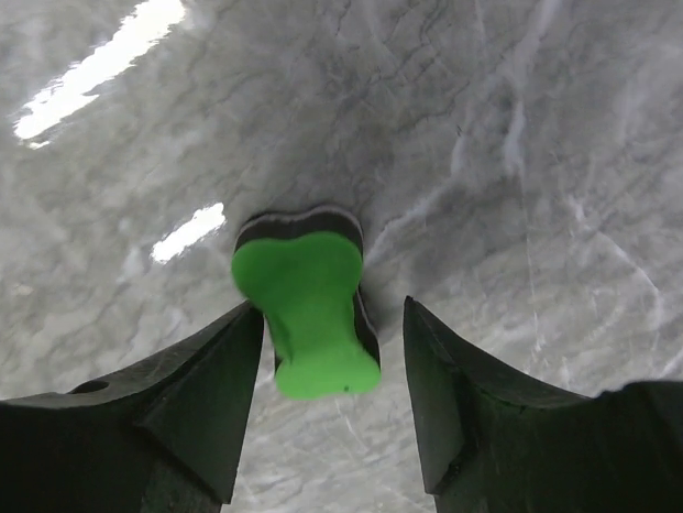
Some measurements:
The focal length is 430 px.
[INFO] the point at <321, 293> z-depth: 0.125 m
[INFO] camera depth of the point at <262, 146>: 0.118 m
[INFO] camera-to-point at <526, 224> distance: 0.137 m
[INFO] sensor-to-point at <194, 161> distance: 0.119 m
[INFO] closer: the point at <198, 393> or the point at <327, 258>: the point at <198, 393>
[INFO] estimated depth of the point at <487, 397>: 0.069 m
